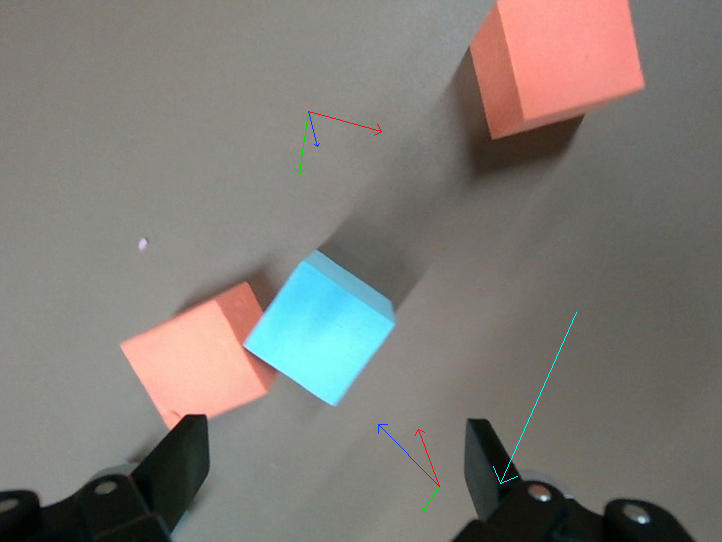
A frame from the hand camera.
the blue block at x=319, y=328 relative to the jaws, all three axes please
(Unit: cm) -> 1.4 to the left; 2.6 up; 7.8 forward
